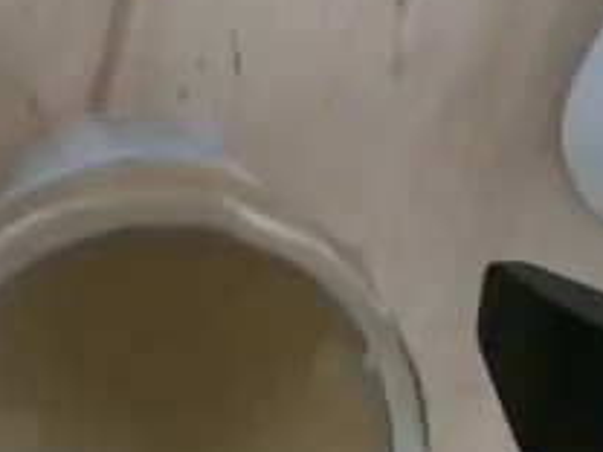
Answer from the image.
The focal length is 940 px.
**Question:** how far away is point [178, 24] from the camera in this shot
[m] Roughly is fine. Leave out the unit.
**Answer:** 0.20

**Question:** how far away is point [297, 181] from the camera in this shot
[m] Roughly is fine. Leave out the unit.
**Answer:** 0.21

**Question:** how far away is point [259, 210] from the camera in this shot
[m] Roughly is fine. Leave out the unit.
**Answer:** 0.10

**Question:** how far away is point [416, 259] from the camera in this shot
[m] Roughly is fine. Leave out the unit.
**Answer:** 0.22

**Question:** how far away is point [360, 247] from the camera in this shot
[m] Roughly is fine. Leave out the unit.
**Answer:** 0.22

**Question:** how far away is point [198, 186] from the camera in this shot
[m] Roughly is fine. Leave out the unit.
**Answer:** 0.10

